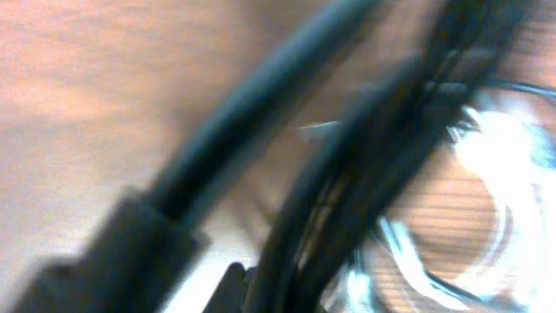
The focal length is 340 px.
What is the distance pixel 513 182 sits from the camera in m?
0.177

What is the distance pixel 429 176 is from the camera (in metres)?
0.169

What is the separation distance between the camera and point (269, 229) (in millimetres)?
157

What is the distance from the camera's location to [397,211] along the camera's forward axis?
0.549 ft

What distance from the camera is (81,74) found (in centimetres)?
14.4

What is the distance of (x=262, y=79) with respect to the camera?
0.160m

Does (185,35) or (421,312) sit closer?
(185,35)

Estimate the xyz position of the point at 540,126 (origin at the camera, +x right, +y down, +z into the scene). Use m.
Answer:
(0.134, -0.015, 0.179)

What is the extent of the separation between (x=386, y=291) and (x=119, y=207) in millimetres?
133

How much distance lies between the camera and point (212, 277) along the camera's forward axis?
0.151 metres

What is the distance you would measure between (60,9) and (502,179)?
0.733 feet

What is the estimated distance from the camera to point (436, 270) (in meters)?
0.176

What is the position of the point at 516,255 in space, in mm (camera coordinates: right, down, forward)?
(125, 52, 182)

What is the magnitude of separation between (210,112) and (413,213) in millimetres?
110

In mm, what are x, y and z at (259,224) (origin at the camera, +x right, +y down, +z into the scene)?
(-9, 31, 157)

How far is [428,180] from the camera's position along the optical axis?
0.169m

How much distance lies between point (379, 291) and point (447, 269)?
0.128ft

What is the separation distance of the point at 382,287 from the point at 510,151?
94 millimetres

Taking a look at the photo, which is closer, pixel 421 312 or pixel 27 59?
pixel 27 59

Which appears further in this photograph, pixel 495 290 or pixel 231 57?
pixel 495 290

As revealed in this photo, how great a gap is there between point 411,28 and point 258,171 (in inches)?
3.86
